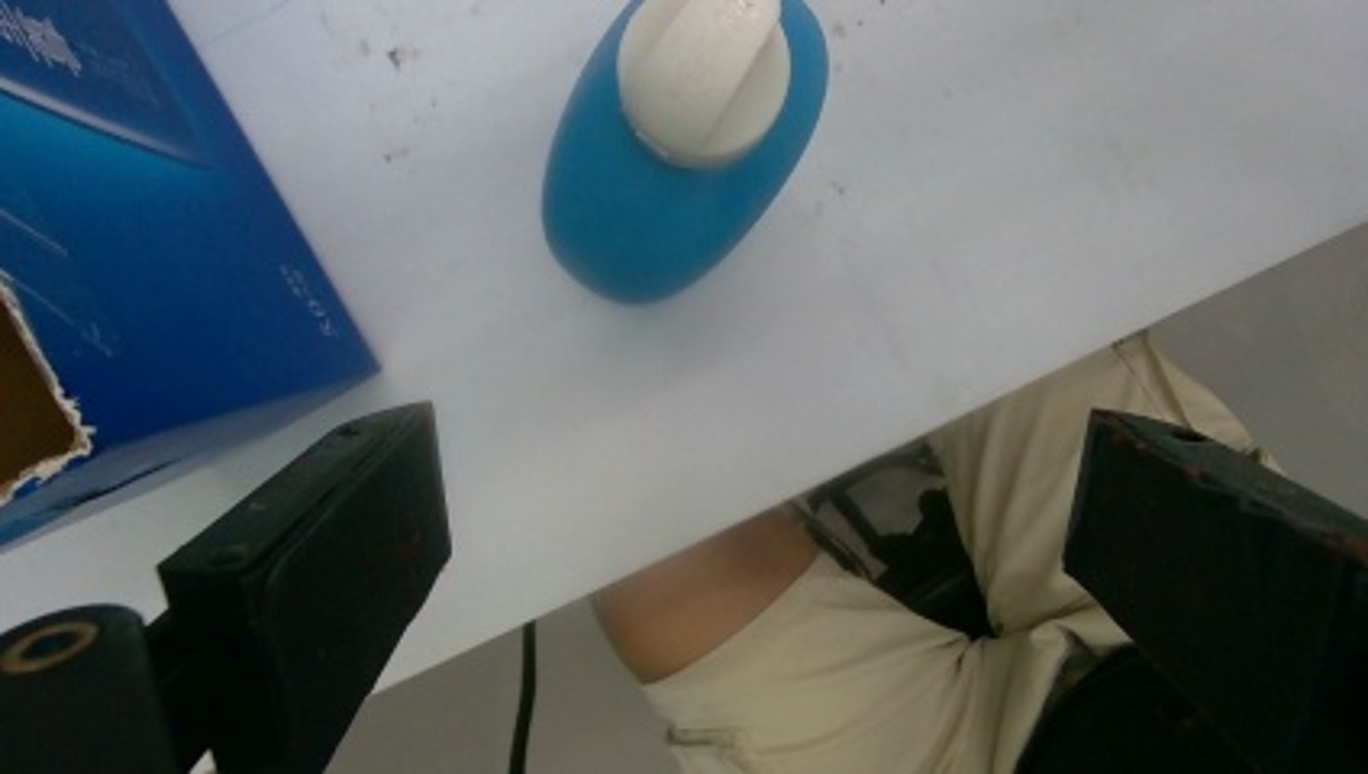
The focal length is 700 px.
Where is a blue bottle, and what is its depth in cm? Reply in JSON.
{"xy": [672, 162], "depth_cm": 14.5}
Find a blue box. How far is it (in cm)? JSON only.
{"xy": [182, 337], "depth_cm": 21.1}
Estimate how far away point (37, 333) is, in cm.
16.4
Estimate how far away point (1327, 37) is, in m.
0.336
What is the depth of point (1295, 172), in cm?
34.3
